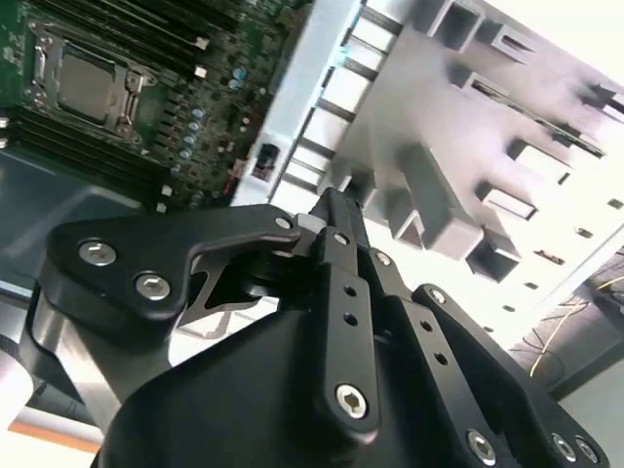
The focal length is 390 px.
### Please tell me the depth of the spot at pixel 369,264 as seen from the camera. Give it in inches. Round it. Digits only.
5

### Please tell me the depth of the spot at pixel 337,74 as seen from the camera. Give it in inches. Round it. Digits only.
13

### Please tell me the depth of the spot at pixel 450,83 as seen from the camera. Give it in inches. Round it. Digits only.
13

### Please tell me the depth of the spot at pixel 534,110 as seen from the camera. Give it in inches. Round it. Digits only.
13

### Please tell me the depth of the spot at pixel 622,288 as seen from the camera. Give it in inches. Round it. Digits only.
56

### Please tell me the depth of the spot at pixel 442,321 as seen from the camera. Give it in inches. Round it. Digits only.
4

